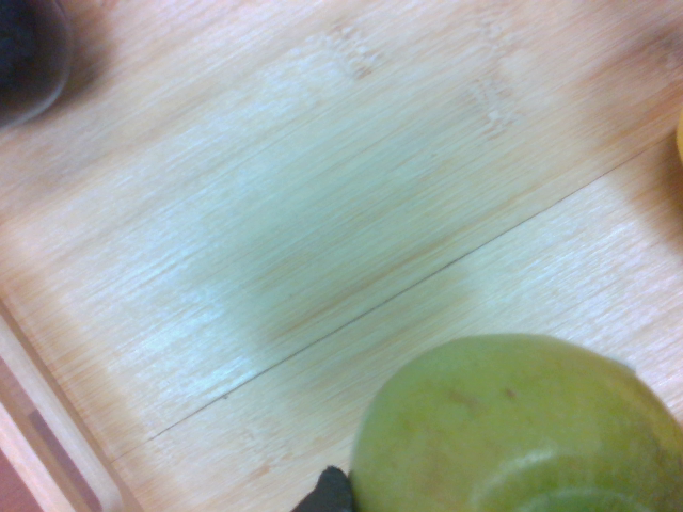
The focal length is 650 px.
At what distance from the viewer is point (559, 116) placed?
19.9 centimetres

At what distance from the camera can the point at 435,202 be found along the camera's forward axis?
0.201m

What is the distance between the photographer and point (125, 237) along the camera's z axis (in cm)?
20.1

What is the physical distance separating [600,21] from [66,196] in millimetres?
170

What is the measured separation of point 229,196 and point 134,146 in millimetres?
32

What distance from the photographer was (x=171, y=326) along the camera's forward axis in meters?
0.203

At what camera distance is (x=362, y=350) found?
0.205 meters

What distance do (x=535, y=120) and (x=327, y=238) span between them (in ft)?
0.241

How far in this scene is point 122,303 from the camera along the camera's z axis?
0.664 feet

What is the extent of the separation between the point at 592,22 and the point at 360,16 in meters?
0.070

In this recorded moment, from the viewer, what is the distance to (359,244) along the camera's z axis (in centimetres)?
20.2

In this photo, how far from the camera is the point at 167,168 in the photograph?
7.86 inches

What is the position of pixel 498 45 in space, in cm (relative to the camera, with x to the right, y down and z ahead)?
(4.7, -6.2, 19.7)

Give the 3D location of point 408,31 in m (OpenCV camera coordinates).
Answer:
(0.020, -0.066, 0.197)

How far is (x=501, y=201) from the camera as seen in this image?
0.661ft

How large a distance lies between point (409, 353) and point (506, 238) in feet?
0.155

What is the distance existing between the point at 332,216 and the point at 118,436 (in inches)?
3.81

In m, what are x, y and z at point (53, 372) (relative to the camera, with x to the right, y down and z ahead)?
(-0.090, 0.038, 0.204)
